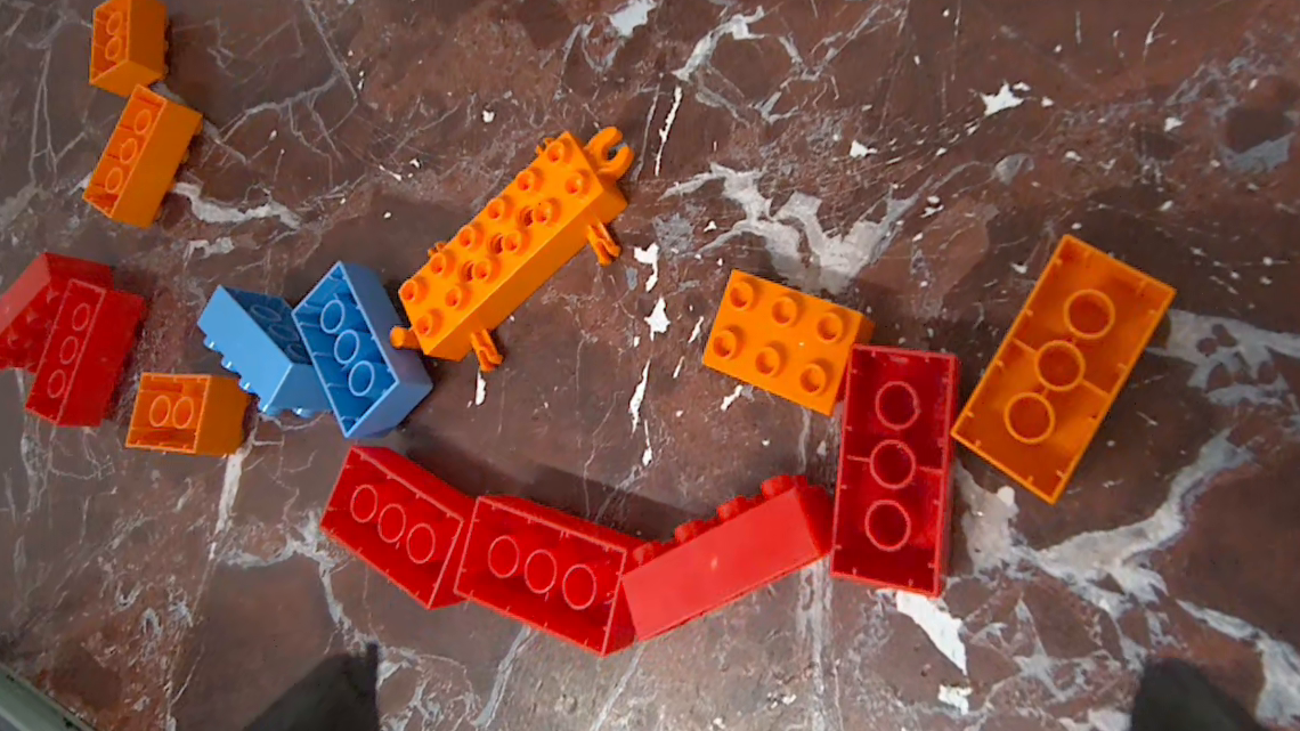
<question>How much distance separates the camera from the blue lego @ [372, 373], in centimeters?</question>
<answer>30.9 cm</answer>
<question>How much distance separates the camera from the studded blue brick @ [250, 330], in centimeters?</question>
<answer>32.7 cm</answer>
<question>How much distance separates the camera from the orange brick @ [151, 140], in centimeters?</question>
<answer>40.1 cm</answer>
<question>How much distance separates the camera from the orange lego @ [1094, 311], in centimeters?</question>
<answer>22.0 cm</answer>
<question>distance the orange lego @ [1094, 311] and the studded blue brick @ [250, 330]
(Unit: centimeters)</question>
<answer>32.6 cm</answer>
